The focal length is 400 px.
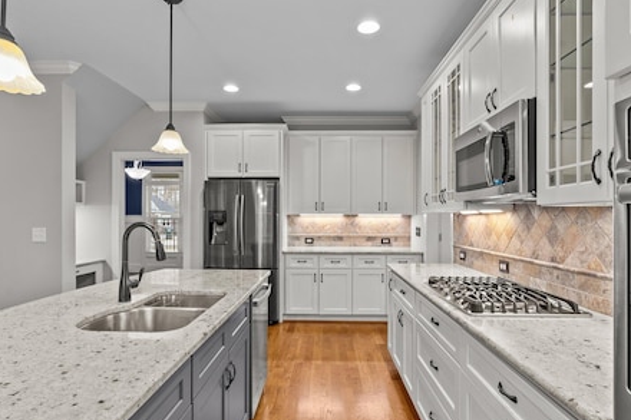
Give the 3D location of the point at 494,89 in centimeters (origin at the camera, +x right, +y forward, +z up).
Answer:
(96, 216, 65)

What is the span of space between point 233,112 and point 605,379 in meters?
4.88

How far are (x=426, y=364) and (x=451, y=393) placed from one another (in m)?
0.44

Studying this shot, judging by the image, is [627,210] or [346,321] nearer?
[627,210]

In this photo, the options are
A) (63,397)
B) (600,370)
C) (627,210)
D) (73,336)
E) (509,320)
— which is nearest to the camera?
(627,210)

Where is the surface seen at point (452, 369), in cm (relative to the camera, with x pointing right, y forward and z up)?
(63, 181, -74)

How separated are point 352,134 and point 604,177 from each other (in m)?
4.01

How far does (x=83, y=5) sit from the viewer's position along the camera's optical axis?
264 centimetres

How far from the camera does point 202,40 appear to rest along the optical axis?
315 centimetres

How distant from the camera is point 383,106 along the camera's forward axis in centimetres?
497

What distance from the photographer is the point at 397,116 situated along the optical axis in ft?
17.5

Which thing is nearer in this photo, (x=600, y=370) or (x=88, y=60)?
(x=600, y=370)

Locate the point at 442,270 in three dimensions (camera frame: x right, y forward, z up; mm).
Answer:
(1031, 3213, -492)

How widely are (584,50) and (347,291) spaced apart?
3865 mm

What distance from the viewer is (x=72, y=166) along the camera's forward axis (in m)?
3.84

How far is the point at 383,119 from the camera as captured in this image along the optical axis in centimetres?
536

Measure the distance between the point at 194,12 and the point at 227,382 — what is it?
2361 millimetres

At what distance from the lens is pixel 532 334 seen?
56.4 inches

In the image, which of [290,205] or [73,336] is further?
[290,205]

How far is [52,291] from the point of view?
376cm

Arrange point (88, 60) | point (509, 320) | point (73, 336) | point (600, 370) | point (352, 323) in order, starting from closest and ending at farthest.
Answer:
1. point (600, 370)
2. point (73, 336)
3. point (509, 320)
4. point (88, 60)
5. point (352, 323)

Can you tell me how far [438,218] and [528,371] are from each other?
3004mm

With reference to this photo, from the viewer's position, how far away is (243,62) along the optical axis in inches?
141
